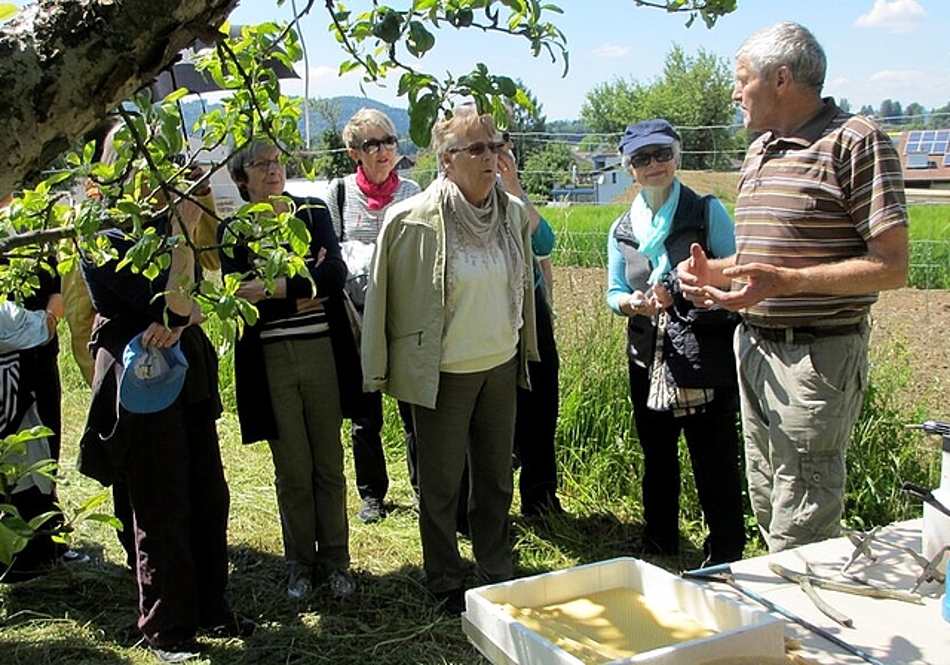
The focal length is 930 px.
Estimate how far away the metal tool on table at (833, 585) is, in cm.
175.1
